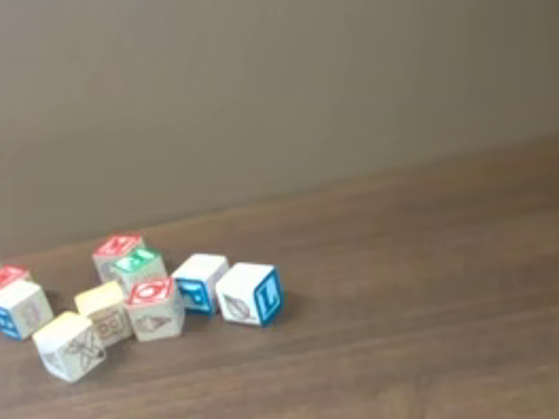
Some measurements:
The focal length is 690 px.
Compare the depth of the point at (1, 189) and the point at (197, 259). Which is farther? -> The point at (1, 189), I'd say.
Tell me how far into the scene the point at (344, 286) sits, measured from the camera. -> About 18.7 in.
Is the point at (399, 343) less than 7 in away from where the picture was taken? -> no
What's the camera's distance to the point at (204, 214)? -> I'd say 25.2 in.
